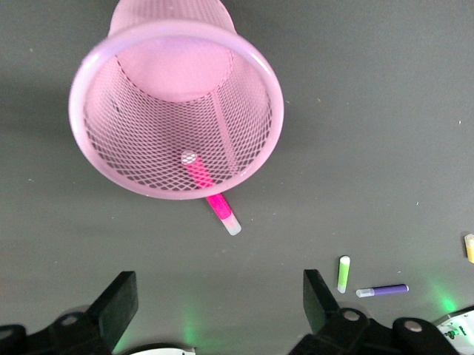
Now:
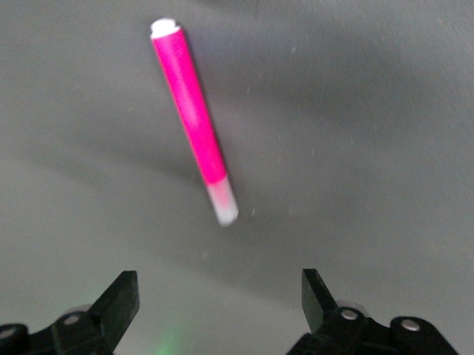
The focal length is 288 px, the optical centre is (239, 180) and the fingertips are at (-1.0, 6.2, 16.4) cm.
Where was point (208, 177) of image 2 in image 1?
[222, 218]
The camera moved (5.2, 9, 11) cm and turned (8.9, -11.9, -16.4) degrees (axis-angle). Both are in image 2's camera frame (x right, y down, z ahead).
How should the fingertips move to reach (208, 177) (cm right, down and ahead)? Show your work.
In image 1: (222, 218)
Lens distortion: small
With the camera's turn undone = (222, 218) rotated by (-8.9, 11.9, 16.4) degrees = (265, 267)
Disparity in y = 267 - 177 = 90 px
Pixels from centre = 267 - 180 = 87 px
Depth = (focal length * move down - pixels from centre * move ahead) / disparity = (288 * 9 - 87 * 11) / 90 = (2592 - 957) / 90 = 1635 / 90 = 18.2 cm
Right of the camera = (x - centre x) * depth / focal length = (208 - 239) * 18.2 / 288 = -2.0 cm
Down from the camera = (y - centre y) * depth / focal length = (177 - 180) * 18.2 / 288 = -0.2 cm
Offset = (right, down, depth) - fingertips = (-2.0, -0.2, 18.2) - (-1.0, 6.2, 16.4) = (-1.0, -6.4, 1.8) cm
Between the fingers? no
